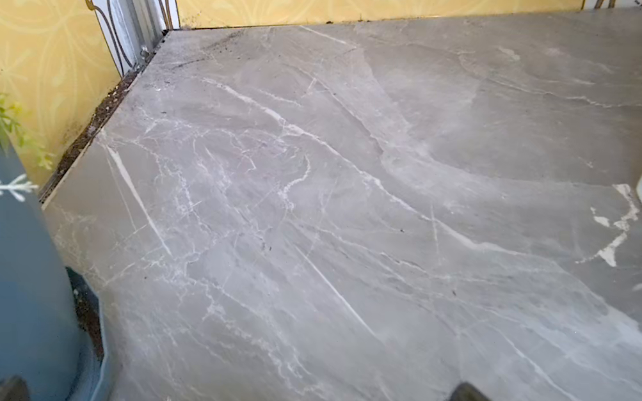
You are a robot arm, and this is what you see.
> What distance is pixel (270, 11) from the camera at? (in m)
0.492 meters.
> What distance is pixel (232, 77) from the camera at? (in m)
0.393 meters.
> What distance is pixel (174, 230) from the camera at? (in m)
0.269 meters.
> What distance is pixel (191, 123) from the camera at? (in m)
0.348 meters.
